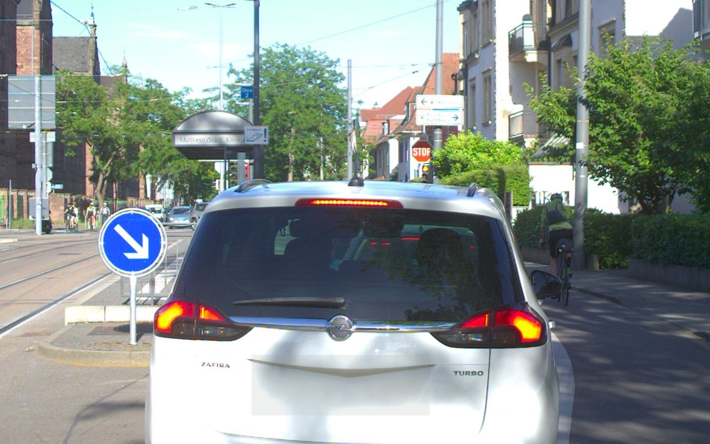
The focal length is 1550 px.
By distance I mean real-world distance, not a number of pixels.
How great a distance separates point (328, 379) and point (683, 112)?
24.7 meters

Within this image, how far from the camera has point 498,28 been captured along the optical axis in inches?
2776

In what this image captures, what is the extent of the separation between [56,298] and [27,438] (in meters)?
15.0

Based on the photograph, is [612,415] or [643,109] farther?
[643,109]

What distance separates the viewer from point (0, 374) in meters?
13.9

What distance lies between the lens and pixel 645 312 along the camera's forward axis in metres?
23.0

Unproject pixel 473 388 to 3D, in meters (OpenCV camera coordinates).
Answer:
(0.48, 0.66, 6.24)

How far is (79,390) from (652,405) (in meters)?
4.61

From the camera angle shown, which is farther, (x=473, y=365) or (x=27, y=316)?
(x=27, y=316)

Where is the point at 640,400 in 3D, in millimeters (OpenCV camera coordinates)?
(2323, 1447, 12671)

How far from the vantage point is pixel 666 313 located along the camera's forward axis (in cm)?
2270

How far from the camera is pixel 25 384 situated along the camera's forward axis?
1300cm

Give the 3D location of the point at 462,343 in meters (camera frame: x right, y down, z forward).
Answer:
(0.43, 0.48, 6.24)

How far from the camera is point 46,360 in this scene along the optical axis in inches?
580

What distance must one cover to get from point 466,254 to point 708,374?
8860 mm

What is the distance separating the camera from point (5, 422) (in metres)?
10.8

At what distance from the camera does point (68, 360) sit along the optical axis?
14.6 metres

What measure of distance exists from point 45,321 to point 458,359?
1419cm

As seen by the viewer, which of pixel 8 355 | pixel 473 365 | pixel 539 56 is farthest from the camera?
pixel 539 56

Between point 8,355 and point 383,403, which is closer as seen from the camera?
point 383,403

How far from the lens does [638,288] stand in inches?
1089

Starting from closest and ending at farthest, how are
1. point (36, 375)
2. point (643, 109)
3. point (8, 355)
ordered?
point (36, 375) < point (8, 355) < point (643, 109)

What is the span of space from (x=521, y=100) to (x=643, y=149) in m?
32.7
